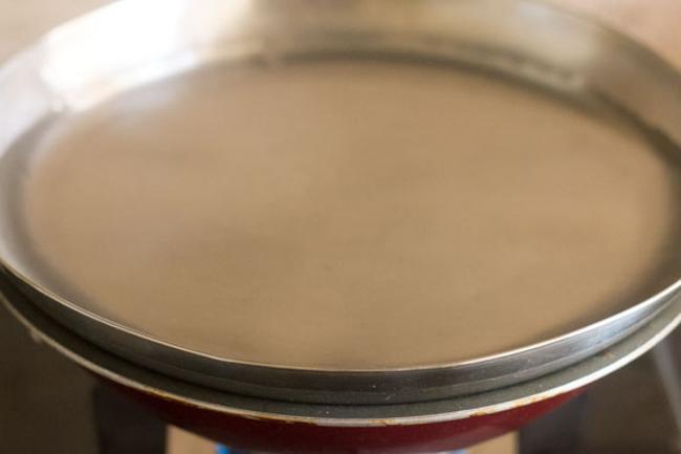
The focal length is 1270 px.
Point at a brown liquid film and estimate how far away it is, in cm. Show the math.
Position in the image: (345, 213)
Edge pixels: (30, 208), (664, 218)
Size in the image = √((664 - 30)² + (218 - 208)²) = 634 px
Physical size ≈ 23.0 cm
Distance = focal length × physical size / size in the image = 1270 × 23.0 / 634 = 46.1 cm
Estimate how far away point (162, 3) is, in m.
0.533
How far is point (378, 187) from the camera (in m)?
0.478
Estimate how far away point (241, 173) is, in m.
0.481
